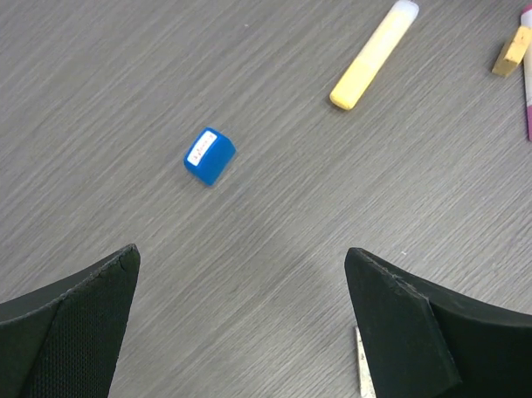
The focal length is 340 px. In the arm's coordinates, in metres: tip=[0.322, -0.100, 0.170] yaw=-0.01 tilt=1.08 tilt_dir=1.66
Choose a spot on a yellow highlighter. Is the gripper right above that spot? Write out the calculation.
Yellow highlighter: at (385, 38)
Spot straight below the gripper: (279, 266)
Gap right in the image ≈ 0.100 m
Gap up in the image ≈ 0.199 m
Image right, in the arm's axes = (cos(yaw), sin(yaw)) = (cos(-0.01), sin(-0.01)) = (1.000, -0.010)
Image up, in the arm's axes = (-sin(yaw), cos(yaw)) = (0.010, 1.000)
Move = gap right × image right + gap up × image up = 0.100 × (1.000, -0.010) + 0.199 × (0.010, 1.000) = (0.102, 0.198) m
Goal = tip + move = (0.322, -0.100) + (0.102, 0.198) = (0.424, 0.098) m
Length of the move = √(0.102² + 0.198²) = 0.223 m
Lined up (within 0.02 m)? 0.223 ≥ 0.02, so no
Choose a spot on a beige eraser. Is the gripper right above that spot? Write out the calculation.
Beige eraser: at (511, 56)
Spot straight below the gripper: (279, 266)
Gap right in the image ≈ 0.196 m
Gap up in the image ≈ 0.168 m
Image right, in the arm's axes = (cos(yaw), sin(yaw)) = (cos(-0.01), sin(-0.01)) = (1.000, -0.010)
Image up, in the arm's axes = (-sin(yaw), cos(yaw)) = (0.010, 1.000)
Move = gap right × image right + gap up × image up = 0.196 × (1.000, -0.010) + 0.168 × (0.010, 1.000) = (0.198, 0.166) m
Goal = tip + move = (0.322, -0.100) + (0.198, 0.166) = (0.520, 0.066) m
Length of the move = √(0.198² + 0.166²) = 0.258 m
Lined up (within 0.02 m)? 0.258 ≥ 0.02, so no
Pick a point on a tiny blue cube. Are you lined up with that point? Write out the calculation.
Tiny blue cube: at (210, 153)
Spot straight below the gripper: (279, 266)
Gap right in the image ≈ -0.049 m
Gap up in the image ≈ 0.089 m
Image right, in the arm's axes = (cos(yaw), sin(yaw)) = (cos(-0.01), sin(-0.01)) = (1.000, -0.010)
Image up, in the arm's axes = (-sin(yaw), cos(yaw)) = (0.010, 1.000)
Move = gap right × image right + gap up × image up = -0.049 × (1.000, -0.010) + 0.089 × (0.010, 1.000) = (-0.048, 0.089) m
Goal = tip + move = (0.322, -0.100) + (-0.048, 0.089) = (0.274, -0.011) m
Length of the move = √((-0.048)² + 0.089²) = 0.101 m
Lined up (within 0.02 m)? 0.101 ≥ 0.02, so no
